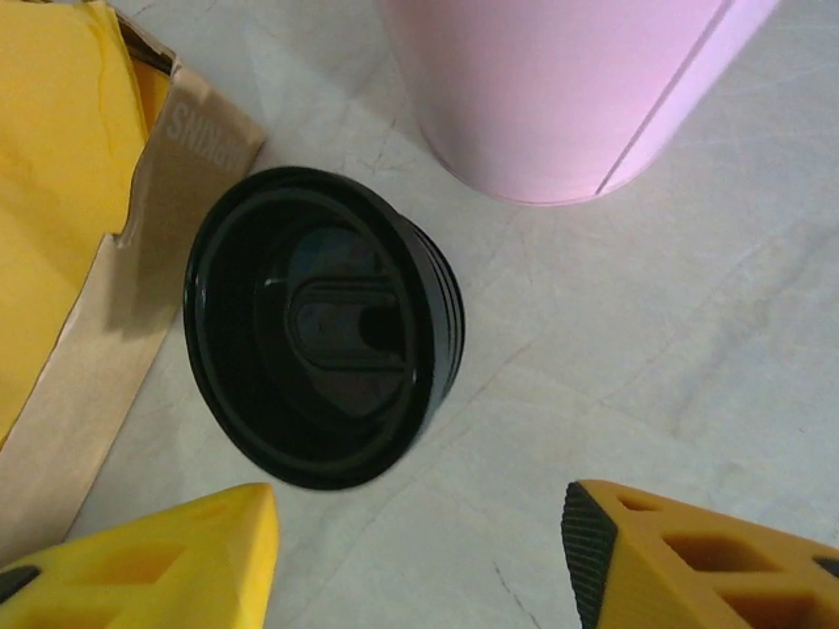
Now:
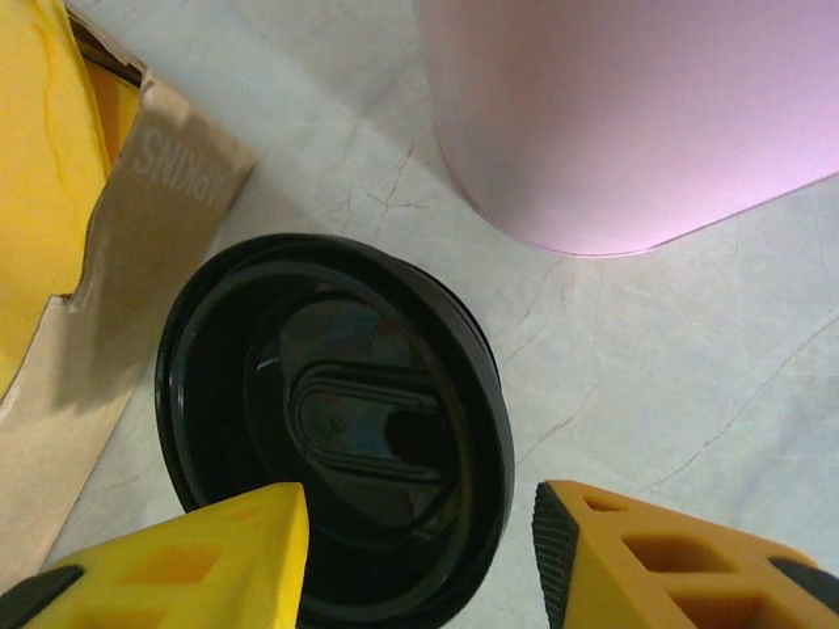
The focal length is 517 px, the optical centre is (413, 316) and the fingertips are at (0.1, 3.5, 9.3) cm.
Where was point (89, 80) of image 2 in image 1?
[133, 70]
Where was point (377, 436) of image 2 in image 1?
[352, 332]
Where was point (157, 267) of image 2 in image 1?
[186, 220]
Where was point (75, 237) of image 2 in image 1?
[121, 195]
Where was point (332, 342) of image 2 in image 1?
[322, 263]
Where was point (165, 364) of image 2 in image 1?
[194, 267]
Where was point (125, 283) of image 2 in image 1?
[160, 230]
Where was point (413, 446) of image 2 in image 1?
[379, 335]
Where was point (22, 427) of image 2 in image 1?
[82, 341]
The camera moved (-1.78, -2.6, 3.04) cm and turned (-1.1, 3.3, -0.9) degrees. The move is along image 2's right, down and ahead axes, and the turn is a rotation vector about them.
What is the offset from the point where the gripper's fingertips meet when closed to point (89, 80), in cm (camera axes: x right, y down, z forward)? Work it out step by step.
In image 1: (133, 70)
Lens distortion: small
Corrected for the turn = (133, 70) rotated by (1.1, -3.3, 0.9) degrees = (94, 44)
Disparity in y = 44 − 80 = -36 px
Pixels from centre = 44 − 316 = -272 px
Depth = (focal length × move down − pixels from centre × move ahead) ÷ disparity = (517 × (-2.6) − (-272) × 3.04) ÷ (-36) = (-1344.2 − (-826.88)) ÷ (-36) = -517.32 ÷ (-36) = 14.4 cm
Right of the camera ≈ -9.1 cm
Down from the camera ≈ -6.7 cm
From the fingertips = (right, down, depth) − fingertips = (-9.1, -6.7, 14.4) − (0.1, 3.5, 9.3) = (-9.2, -10.2, 5.1) cm
Between the fingers? no
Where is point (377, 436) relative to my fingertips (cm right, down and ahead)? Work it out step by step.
In image 1: (352, 332)
Lens distortion: small
Corrected for the turn = (352, 332) rotated by (1.1, -3.3, 0.9) degrees = (321, 321)
Disparity in y = 321 − 436 = -115 px
Pixels from centre = 321 − 316 = 5 px
Depth = (focal length × move down − pixels from centre × move ahead) ÷ disparity = (517 × (-2.6) − 5 × 3.04) ÷ (-115) = (-1344.2 − 15.2) ÷ (-115) = -1359.4 ÷ (-115) = 11.8 cm
Right of the camera = (x − centre x) × depth ÷ focal length = (377 − 413) × 11.8 ÷ 517 = -0.8 cm
Down from the camera = (y − centre y) × depth ÷ focal length = (436 − 316) × 11.8 ÷ 517 = 2.7 cm
From the fingertips = (right, down, depth) − fingertips = (-0.8, 2.7, 11.8) − (0.1, 3.5, 9.3) = (-0.9, -0.8, 2.5) cm
Between the fingers? no
